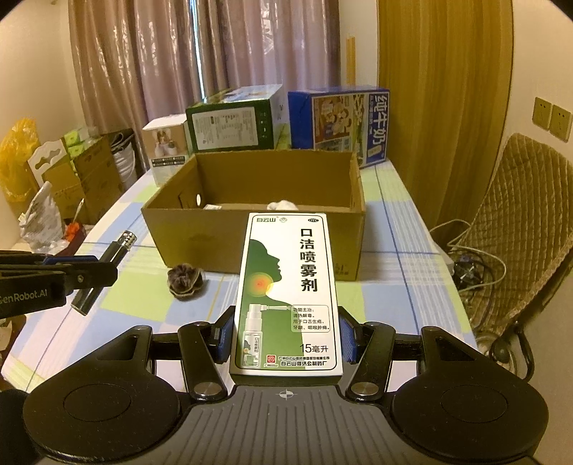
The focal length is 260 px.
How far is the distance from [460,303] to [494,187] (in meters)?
0.659

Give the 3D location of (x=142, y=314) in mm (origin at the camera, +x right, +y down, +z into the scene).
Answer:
(-233, 114, 387)

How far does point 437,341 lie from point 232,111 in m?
0.617

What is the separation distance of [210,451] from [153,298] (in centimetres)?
43.5

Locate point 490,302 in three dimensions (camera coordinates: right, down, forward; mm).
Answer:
(729, 202, 718)

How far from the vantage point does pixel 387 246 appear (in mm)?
491

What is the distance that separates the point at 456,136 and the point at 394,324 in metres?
0.679

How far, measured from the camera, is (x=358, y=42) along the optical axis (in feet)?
2.179

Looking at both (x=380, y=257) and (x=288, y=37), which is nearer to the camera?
(x=380, y=257)

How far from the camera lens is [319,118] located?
1.893 feet

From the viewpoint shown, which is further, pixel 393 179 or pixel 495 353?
pixel 393 179

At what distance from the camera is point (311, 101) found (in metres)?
0.542

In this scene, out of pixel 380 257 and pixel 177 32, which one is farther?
pixel 177 32

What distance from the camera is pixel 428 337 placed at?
0.249 feet

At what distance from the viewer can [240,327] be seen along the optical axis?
0.366 feet

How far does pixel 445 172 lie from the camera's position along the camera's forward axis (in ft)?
2.649

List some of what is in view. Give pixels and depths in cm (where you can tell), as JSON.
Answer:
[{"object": "cardboard box", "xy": [201, 233], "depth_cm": 40.7}, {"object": "quilted chair", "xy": [519, 222]}]

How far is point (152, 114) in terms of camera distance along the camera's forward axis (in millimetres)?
1444
